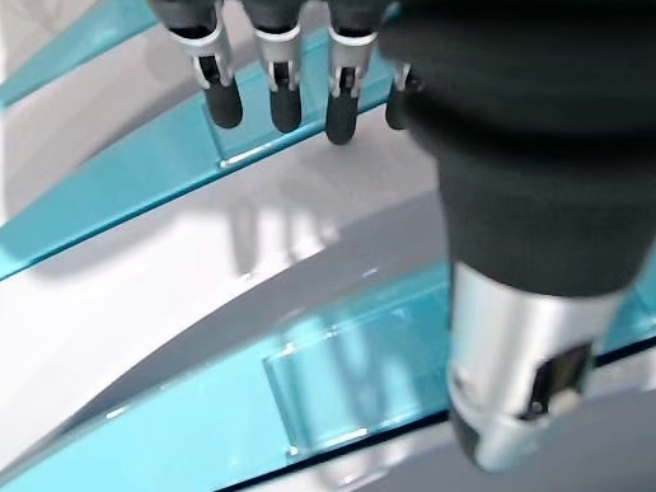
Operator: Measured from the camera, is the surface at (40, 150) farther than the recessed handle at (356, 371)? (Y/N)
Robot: Y.
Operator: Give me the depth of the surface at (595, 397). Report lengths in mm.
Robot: Roughly 128 mm.
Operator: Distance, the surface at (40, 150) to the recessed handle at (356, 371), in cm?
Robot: Roughly 27.9 cm.
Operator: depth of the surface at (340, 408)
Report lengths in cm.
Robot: Roughly 13.8 cm.
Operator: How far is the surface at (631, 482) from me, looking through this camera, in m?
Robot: Roughly 0.122 m.
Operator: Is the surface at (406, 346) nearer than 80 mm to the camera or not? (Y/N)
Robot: N.
